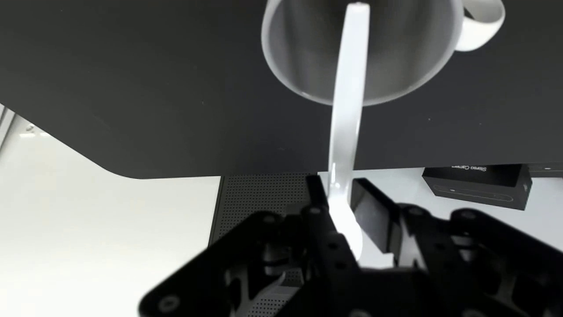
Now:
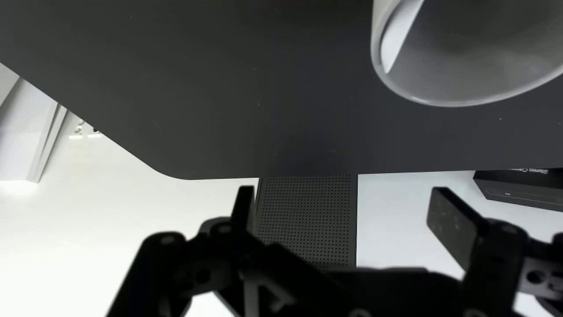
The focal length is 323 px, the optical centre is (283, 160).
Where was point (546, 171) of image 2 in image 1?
[485, 168]
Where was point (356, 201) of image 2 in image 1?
hidden
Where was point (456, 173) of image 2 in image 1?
[407, 171]
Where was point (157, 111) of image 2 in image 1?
[97, 108]
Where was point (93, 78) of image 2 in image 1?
[25, 72]
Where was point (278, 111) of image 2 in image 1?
[221, 109]
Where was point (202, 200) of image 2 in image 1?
[163, 200]
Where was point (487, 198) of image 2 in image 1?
[435, 194]
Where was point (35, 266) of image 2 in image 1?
out of view
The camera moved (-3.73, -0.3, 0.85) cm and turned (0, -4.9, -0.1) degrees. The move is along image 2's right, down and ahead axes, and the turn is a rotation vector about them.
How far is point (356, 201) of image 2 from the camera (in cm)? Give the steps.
Same point in image 1: hidden, so can't triangulate
Depth by eye ~ 94.9 cm
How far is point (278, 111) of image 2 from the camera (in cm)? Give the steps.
Same point in image 1: (221, 109)
Lens distortion: small
Without the rotation = (221, 109) rotated by (0, 4.9, 0.1) degrees = (249, 110)
Disparity in x = 249 - 278 = -29 px
Pixels from centre = 249 - 283 = -34 px
Depth = (focal length * move right - pixels from centre * move ahead) / disparity = (323 * (-3.73) - (-34) * 0.85) / (-29) = (-1204.79 - (-28.9)) / (-29) = -1175.89 / (-29) = 40.5 cm
